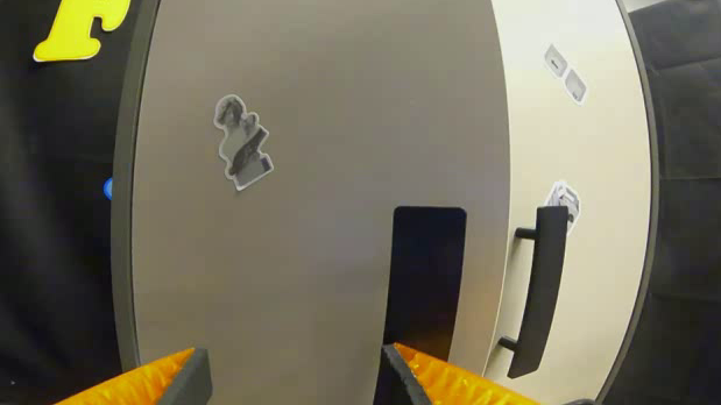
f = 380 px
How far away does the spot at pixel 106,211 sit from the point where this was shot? 647 millimeters
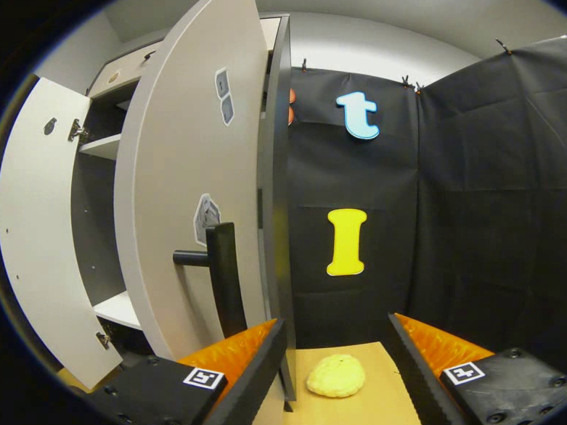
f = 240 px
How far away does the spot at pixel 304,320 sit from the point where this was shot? 973 millimeters
